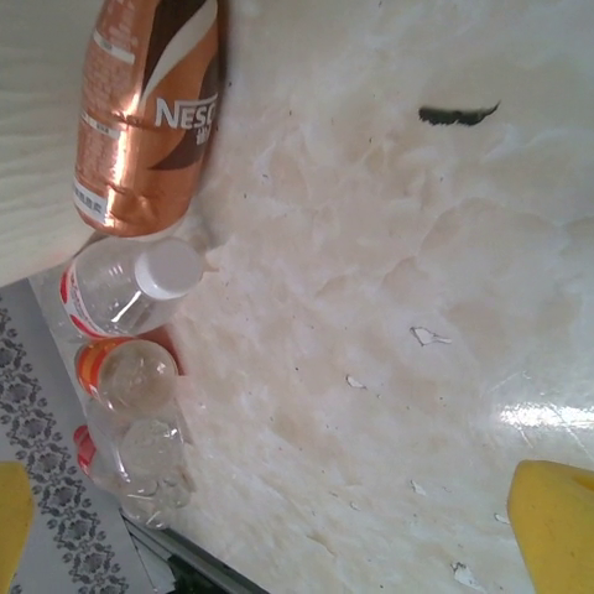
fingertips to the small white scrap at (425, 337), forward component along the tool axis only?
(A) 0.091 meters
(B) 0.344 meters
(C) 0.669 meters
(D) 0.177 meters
A
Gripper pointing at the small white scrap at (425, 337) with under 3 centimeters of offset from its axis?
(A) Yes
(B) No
B
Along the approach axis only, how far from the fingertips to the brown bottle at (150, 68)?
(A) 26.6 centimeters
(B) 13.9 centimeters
B
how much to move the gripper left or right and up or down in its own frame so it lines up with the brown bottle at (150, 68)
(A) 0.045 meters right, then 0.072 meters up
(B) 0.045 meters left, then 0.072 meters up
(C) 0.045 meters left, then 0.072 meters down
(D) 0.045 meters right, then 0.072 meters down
B
